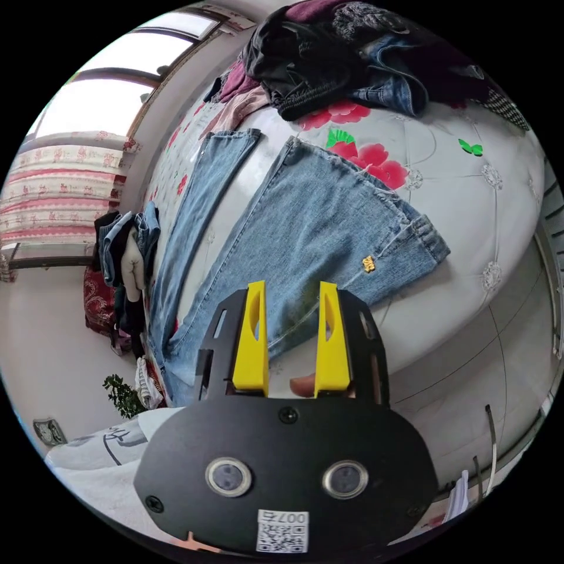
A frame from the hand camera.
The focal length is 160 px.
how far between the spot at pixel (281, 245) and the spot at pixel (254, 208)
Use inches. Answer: Looks like 3.8 in.
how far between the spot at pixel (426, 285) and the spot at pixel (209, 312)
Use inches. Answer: Looks like 15.7 in.
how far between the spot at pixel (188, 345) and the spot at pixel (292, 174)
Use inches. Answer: Looks like 20.0 in.
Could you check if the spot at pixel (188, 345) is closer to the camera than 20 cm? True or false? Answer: False.
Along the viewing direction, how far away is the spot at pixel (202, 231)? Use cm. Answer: 38.3 cm, roughly.
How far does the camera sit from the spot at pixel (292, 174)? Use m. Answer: 0.231 m.
